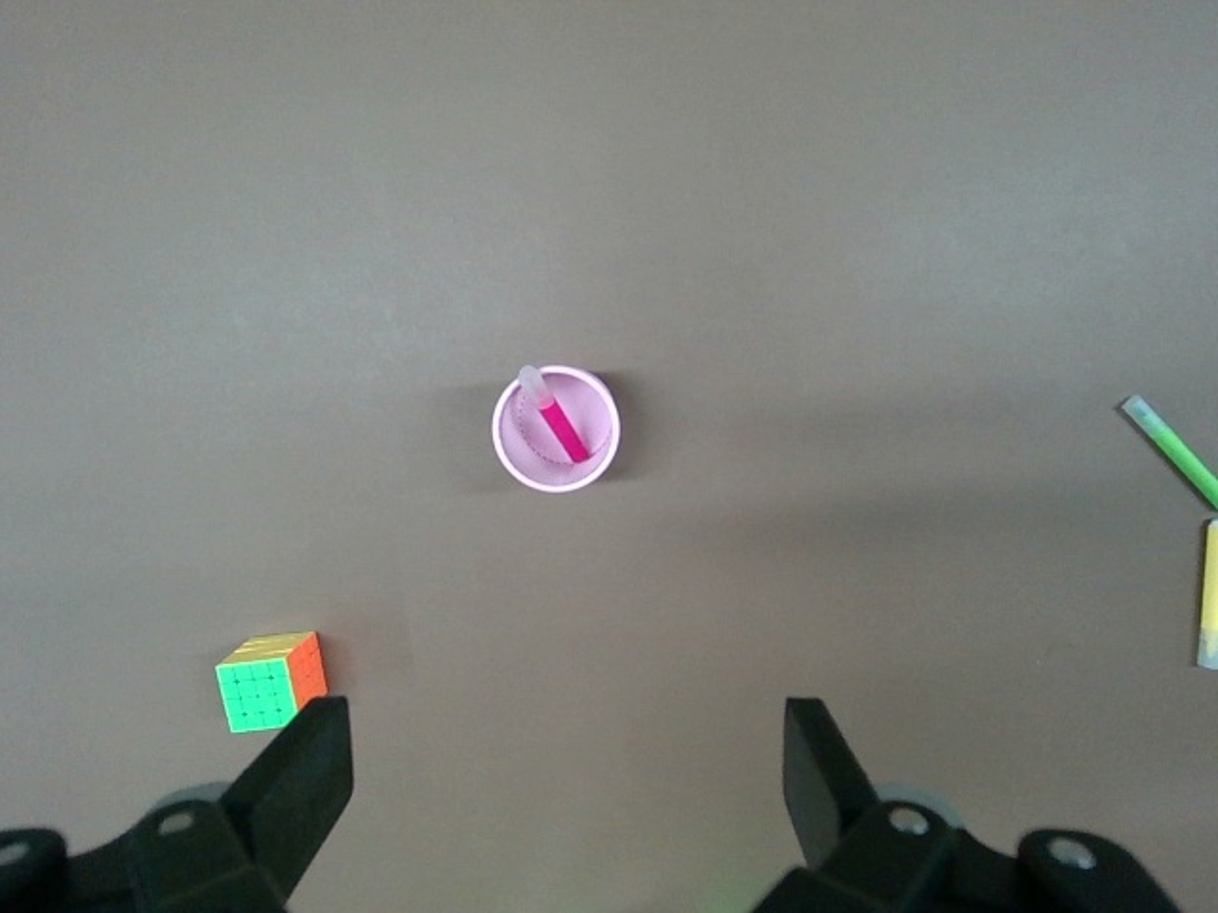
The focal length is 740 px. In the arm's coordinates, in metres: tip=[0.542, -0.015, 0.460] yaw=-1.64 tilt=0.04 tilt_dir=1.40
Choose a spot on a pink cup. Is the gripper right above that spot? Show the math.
Pink cup: at (530, 451)
Going straight down, the gripper lands at: (622, 491)
Gap right in the image ≈ -0.074 m
Gap up in the image ≈ 0.037 m
Image right, in the arm's axes = (cos(yaw), sin(yaw)) = (cos(-1.64), sin(-1.64)) = (-0.069, -0.998)
Image up, in the arm's axes = (-sin(yaw), cos(yaw)) = (0.998, -0.069)
Move = gap right × image right + gap up × image up = -0.074 × (-0.069, -0.998) + 0.037 × (0.998, -0.069) = (0.042, 0.071) m
Goal = tip + move = (0.542, -0.015) + (0.042, 0.071) = (0.584, 0.056) m
Distance to move = √(0.042² + 0.071²) = 0.082 m
Lined up (within 0.02 m)? 0.082 ≥ 0.02, so no
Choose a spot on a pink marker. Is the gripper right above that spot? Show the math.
Pink marker: at (539, 394)
Going straight down, the gripper lands at: (622, 491)
Gap right in the image ≈ -0.055 m
Gap up in the image ≈ 0.081 m
Image right, in the arm's axes = (cos(yaw), sin(yaw)) = (cos(-1.64), sin(-1.64)) = (-0.069, -0.998)
Image up, in the arm's axes = (-sin(yaw), cos(yaw)) = (0.998, -0.069)
Move = gap right × image right + gap up × image up = -0.055 × (-0.069, -0.998) + 0.081 × (0.998, -0.069) = (0.085, 0.049) m
Goal = tip + move = (0.542, -0.015) + (0.085, 0.049) = (0.627, 0.034) m
Distance to move = √(0.085² + 0.049²) = 0.098 m
Lined up (within 0.02 m)? 0.098 ≥ 0.02, so no
